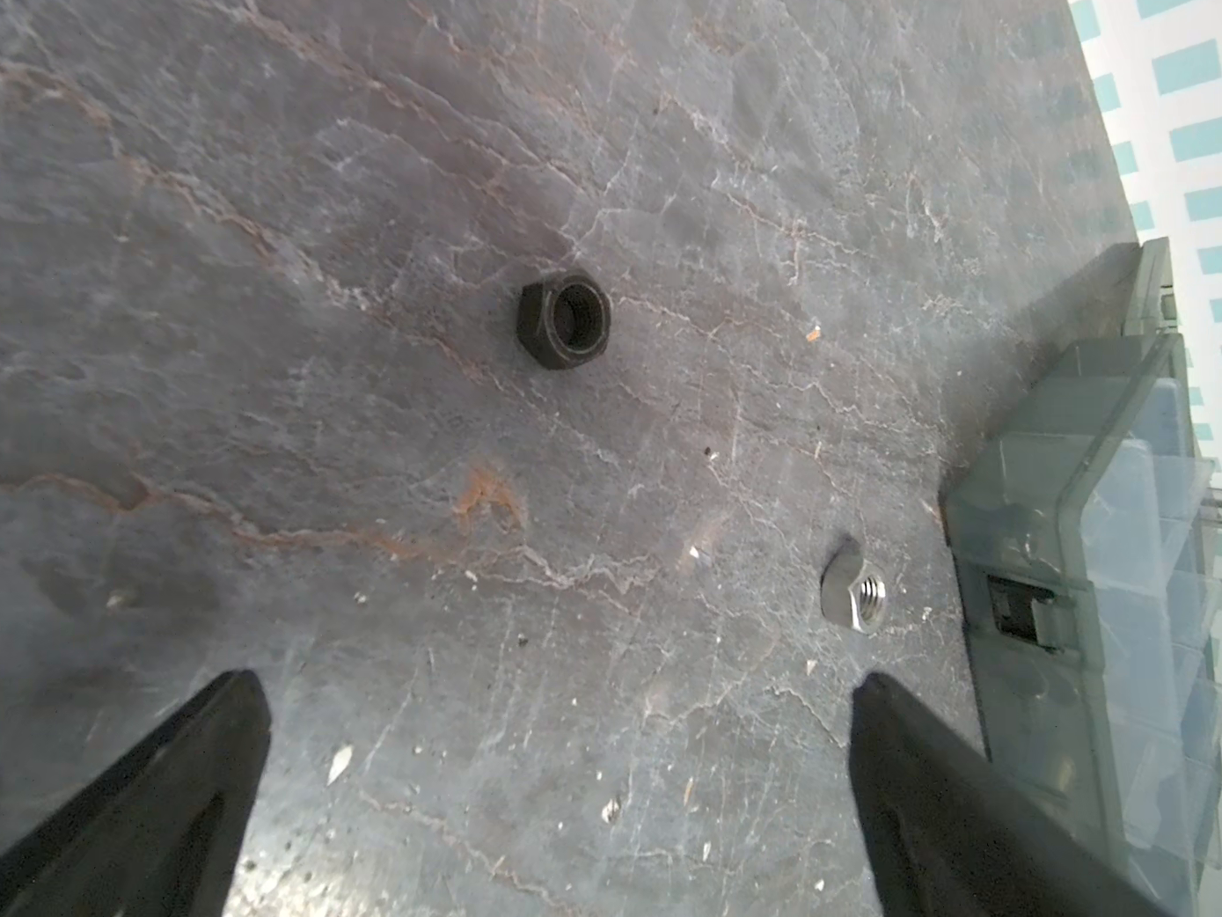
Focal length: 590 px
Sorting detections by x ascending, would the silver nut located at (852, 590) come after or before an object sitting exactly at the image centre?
after

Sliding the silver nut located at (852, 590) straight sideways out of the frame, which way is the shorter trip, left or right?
right

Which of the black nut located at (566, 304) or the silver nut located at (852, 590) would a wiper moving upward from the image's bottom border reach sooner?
the silver nut

